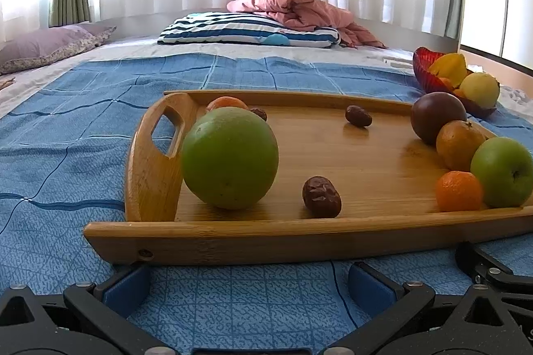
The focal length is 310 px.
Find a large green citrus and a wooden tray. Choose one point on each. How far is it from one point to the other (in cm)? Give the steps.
Large green citrus: at (230, 157), depth ≈ 16.0 cm
Wooden tray: at (317, 240), depth ≈ 14.9 cm
Difference in the image plane ≈ 6.1 cm
Depth difference = 16.0 − 14.9 = 1.1 cm
Total distance = √(difference in the image plane² + depth difference²) = √(6.1² + 1.1²) = 6.2 cm
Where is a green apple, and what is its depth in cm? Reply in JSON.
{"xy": [502, 172], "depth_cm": 17.2}
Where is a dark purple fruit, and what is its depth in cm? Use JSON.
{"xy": [438, 115], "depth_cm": 25.9}
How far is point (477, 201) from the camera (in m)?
0.17
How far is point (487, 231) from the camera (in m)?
0.16
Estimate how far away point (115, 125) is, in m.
0.30
